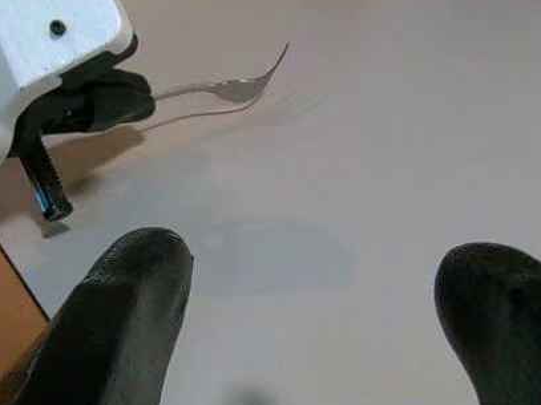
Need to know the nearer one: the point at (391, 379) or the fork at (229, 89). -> point at (391, 379)
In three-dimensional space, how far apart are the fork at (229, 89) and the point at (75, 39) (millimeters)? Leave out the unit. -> 186
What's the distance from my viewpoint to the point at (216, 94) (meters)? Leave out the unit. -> 0.36
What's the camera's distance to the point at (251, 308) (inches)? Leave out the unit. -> 9
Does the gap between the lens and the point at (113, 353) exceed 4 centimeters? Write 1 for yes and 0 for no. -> 1
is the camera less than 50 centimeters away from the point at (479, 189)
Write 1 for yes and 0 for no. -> 1
